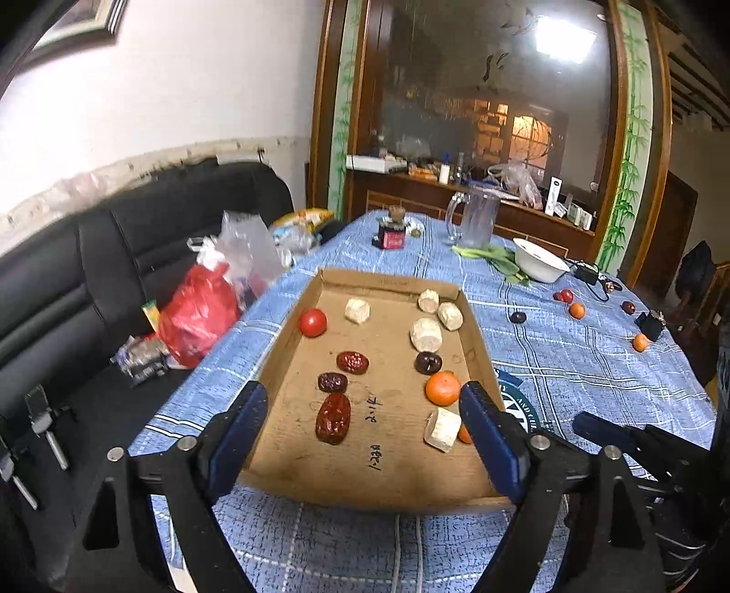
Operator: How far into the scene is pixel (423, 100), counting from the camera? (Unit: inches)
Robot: Its depth is about 43.4 inches.
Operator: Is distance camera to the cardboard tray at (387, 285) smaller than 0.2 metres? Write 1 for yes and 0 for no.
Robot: 0
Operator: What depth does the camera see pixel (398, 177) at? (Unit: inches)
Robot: That's 46.6 inches.
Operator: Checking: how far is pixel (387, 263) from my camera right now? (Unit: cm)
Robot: Estimated at 48.0 centimetres.
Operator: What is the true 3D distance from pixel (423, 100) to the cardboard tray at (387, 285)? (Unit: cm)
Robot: roughly 125.7 centimetres
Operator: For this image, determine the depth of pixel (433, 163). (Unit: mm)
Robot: Estimated at 1240 millimetres.
